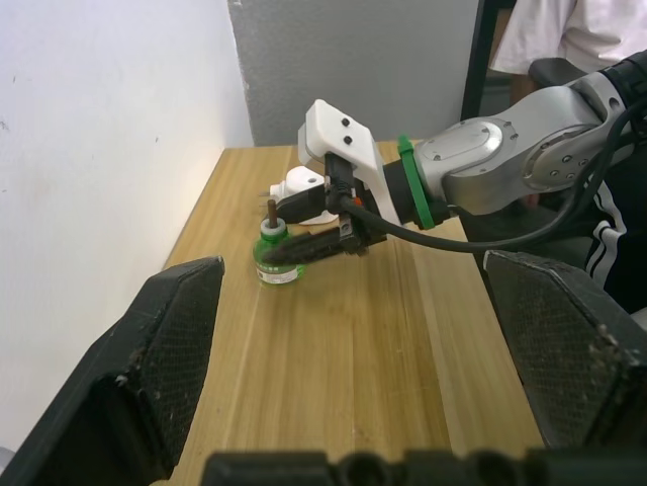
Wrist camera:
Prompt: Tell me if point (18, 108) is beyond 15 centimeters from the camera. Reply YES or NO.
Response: YES.

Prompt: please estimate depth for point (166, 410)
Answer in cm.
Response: 7 centimeters.

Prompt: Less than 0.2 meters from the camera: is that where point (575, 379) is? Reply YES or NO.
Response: YES.

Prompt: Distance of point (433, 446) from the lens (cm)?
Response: 26 centimeters.

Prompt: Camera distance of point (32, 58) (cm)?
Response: 27 centimeters.

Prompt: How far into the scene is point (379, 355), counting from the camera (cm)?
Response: 31 centimeters.

